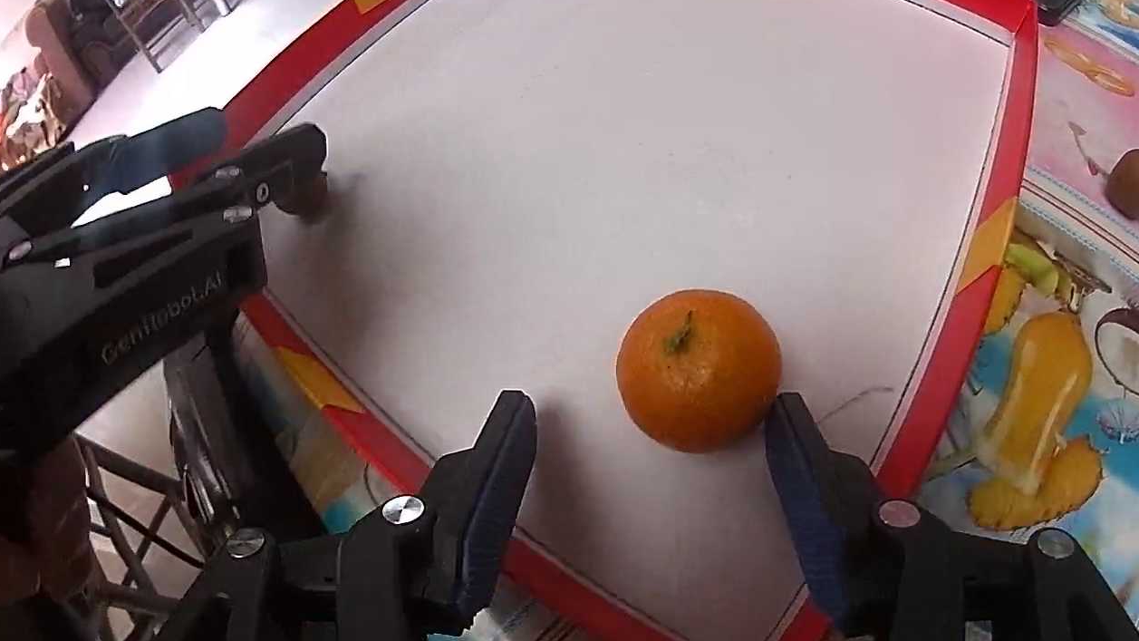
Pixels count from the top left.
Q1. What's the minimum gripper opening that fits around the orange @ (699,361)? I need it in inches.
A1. about 1.3 inches

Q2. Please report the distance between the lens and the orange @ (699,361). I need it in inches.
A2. about 4.1 inches

